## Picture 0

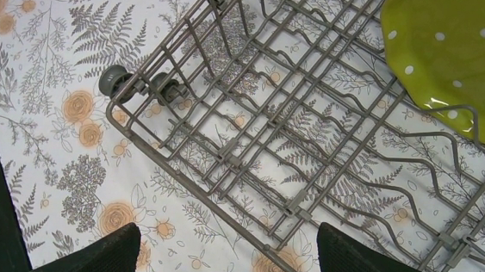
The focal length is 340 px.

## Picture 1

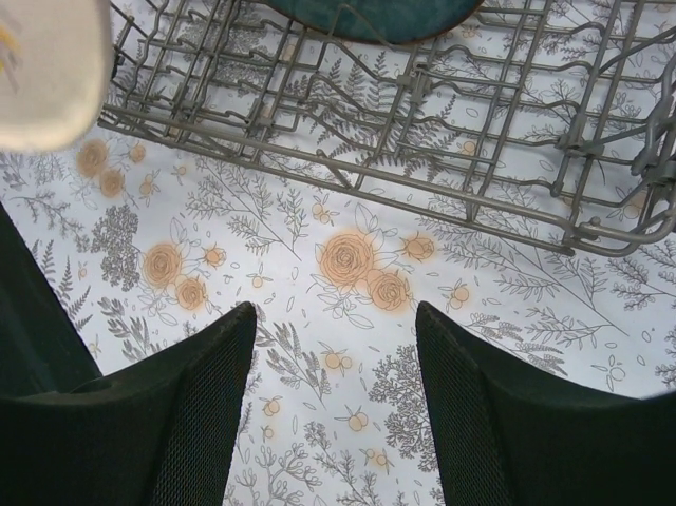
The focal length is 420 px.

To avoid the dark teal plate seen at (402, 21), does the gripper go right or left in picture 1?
left

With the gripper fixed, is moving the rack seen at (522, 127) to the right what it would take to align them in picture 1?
no

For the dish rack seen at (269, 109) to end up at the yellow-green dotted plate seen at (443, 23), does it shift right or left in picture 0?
right

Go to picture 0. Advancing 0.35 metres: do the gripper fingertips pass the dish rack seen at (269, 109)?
yes

